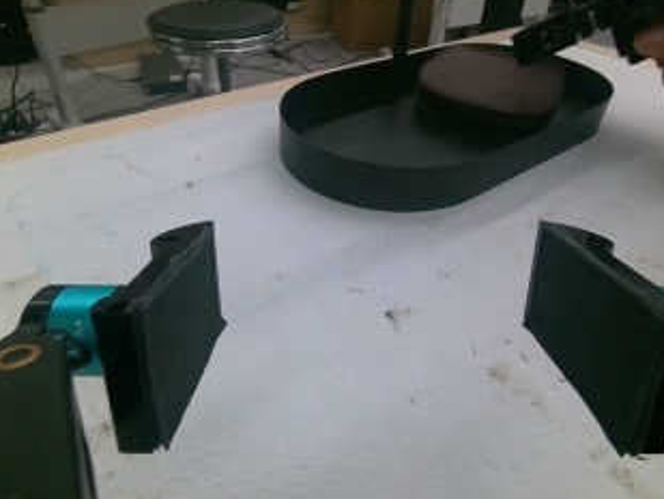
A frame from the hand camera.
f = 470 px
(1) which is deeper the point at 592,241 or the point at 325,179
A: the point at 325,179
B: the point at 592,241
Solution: A
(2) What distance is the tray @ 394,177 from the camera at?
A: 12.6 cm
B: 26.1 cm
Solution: B
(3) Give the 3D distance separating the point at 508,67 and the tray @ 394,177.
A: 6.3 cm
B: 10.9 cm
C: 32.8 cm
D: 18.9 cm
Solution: D
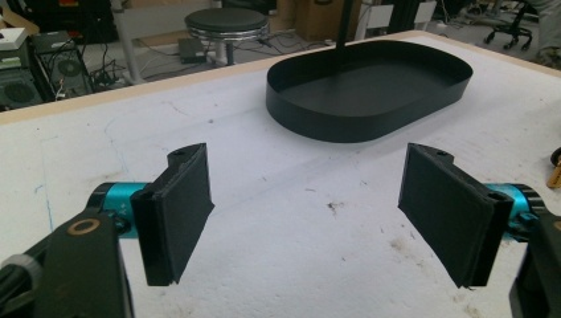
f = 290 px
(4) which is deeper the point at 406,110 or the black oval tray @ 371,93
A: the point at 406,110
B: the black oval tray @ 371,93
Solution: B
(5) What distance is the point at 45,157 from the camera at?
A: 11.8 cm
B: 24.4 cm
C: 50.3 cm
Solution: B
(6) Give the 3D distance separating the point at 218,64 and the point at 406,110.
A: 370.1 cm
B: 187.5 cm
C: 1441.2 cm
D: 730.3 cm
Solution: B
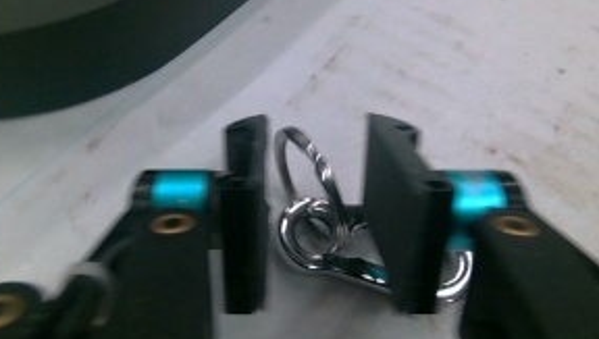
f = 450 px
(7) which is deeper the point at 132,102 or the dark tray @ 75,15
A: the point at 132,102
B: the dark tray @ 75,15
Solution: A
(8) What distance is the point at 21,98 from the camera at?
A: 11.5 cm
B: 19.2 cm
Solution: A
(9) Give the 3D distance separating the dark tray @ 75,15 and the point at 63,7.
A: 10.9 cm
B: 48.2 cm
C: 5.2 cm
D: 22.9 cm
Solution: C
